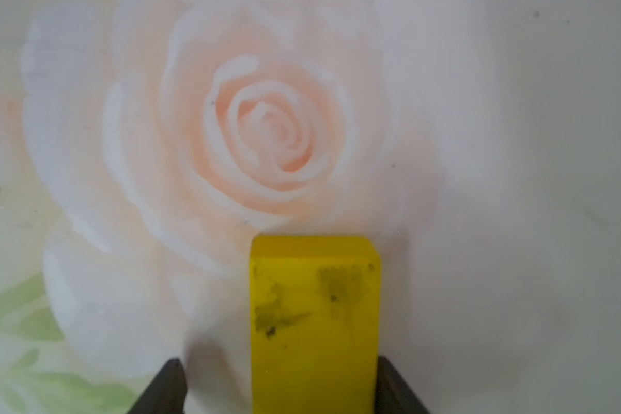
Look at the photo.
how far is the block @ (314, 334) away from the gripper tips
2.2 centimeters

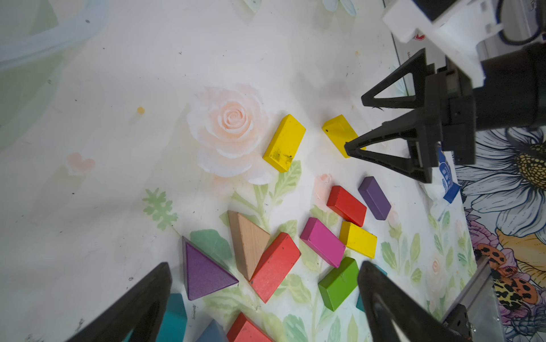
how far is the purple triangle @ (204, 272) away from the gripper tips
8.2 centimeters

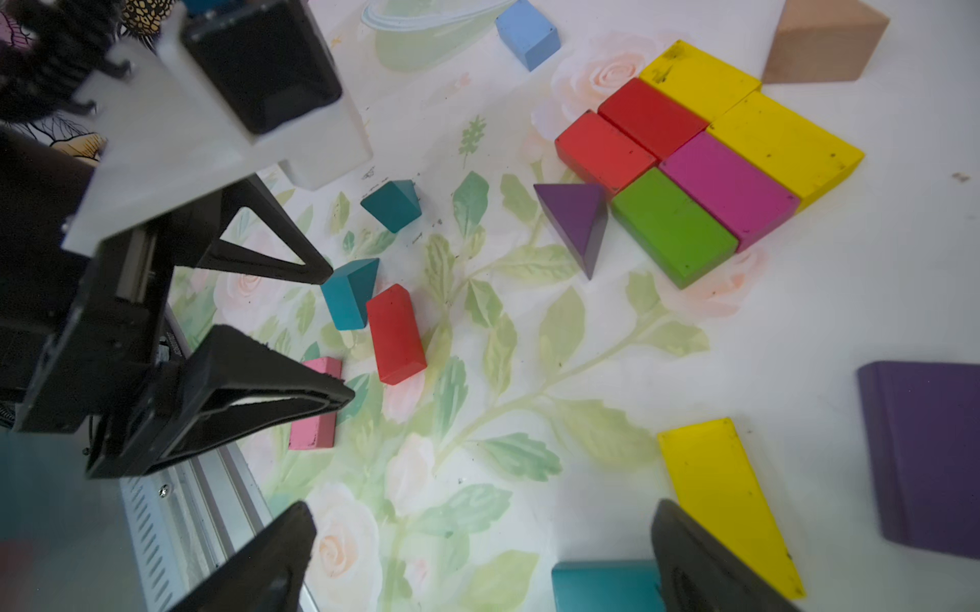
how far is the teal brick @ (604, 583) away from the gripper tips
8.8 centimeters

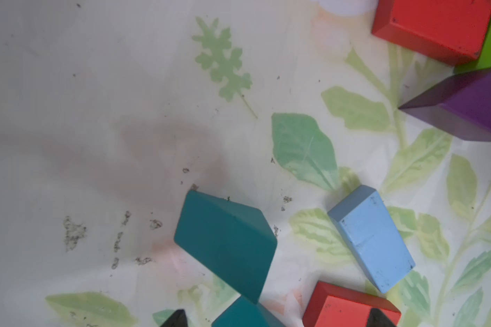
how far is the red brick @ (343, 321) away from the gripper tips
7.2 centimeters

